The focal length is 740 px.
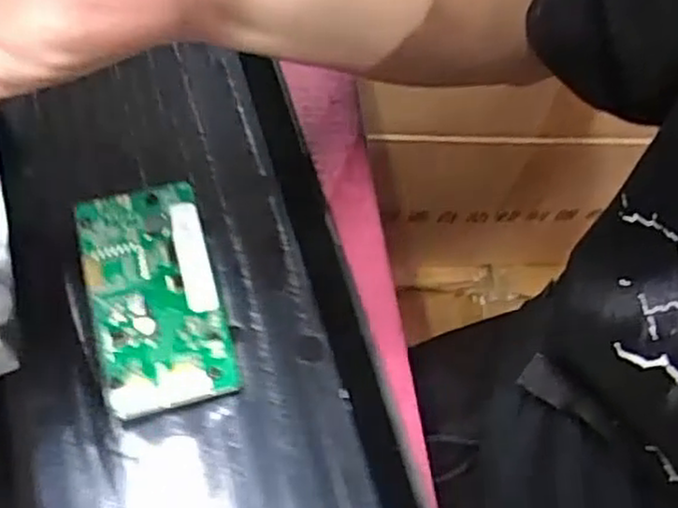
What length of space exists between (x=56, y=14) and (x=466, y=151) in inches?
21.24

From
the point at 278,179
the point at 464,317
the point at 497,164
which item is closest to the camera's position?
the point at 278,179

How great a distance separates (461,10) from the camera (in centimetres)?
30.9

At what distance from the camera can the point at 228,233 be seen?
31.2cm

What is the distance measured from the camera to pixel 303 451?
266 millimetres

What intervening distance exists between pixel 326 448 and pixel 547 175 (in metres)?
0.552

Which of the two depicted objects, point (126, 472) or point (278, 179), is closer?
point (126, 472)

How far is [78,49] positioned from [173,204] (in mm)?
103

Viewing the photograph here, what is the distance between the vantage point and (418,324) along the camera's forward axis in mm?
948

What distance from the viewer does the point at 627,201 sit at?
1.165 feet

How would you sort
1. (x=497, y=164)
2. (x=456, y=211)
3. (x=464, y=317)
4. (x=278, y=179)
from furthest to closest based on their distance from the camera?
(x=464, y=317)
(x=456, y=211)
(x=497, y=164)
(x=278, y=179)

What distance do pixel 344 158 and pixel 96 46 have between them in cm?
14.4

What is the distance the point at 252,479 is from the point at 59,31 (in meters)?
0.157

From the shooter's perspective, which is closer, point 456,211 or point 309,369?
point 309,369

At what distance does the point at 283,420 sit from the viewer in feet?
0.889

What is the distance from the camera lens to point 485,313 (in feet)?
3.047

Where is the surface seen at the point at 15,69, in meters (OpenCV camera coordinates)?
(-0.092, -0.052, 0.217)

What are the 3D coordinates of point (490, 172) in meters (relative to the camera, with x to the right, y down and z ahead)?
(0.151, -0.080, 0.744)

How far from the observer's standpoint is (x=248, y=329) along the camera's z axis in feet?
0.955

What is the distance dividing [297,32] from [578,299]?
0.230 metres

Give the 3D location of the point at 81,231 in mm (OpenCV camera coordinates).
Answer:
(-104, -9, 301)

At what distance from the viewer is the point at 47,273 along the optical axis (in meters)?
0.311
